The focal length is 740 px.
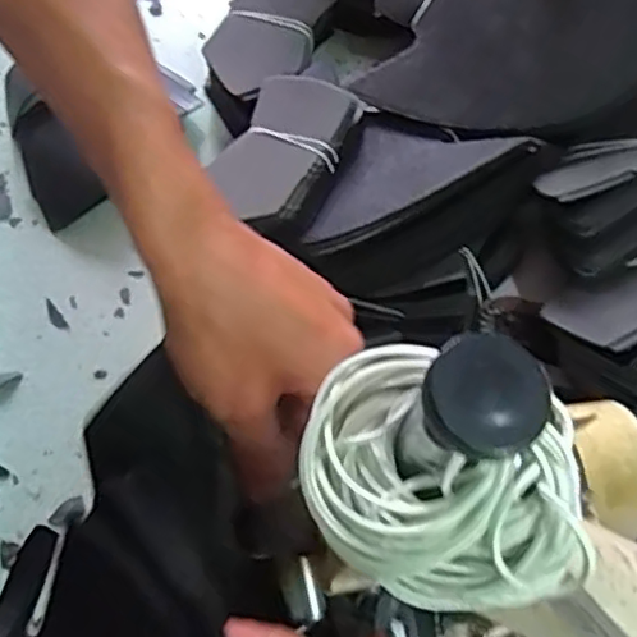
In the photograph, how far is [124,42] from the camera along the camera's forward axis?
0.933 ft

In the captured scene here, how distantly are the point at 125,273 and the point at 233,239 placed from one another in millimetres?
263

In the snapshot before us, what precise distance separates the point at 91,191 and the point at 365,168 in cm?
20.9

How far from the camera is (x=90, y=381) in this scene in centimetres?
49.8

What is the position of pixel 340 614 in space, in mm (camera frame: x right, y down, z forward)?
(9, 122, 313)

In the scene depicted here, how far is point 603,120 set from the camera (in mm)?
479

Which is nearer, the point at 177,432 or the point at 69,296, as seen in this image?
the point at 177,432

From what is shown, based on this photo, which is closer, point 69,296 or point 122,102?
point 122,102

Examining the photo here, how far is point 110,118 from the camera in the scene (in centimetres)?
27.8

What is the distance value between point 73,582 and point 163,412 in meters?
0.083

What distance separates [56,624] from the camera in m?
0.275

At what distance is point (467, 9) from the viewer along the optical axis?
1.629ft

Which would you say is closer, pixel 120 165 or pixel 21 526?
pixel 120 165

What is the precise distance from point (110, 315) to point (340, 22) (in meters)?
0.324

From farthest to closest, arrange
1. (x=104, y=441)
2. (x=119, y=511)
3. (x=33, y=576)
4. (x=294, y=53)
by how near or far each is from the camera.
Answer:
(x=294, y=53) > (x=33, y=576) > (x=104, y=441) > (x=119, y=511)

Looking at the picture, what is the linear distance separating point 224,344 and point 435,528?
5.56 inches

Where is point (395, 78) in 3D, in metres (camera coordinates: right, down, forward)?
(0.054, -0.169, 0.517)

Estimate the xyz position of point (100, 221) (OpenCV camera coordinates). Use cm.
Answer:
(-16.1, -7.1, 54.2)

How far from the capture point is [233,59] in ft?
1.946

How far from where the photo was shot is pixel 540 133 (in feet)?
1.544

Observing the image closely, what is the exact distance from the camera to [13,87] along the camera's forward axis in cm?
56.8

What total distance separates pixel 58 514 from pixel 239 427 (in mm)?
230

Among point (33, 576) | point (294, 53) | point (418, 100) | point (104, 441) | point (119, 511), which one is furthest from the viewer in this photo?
point (294, 53)
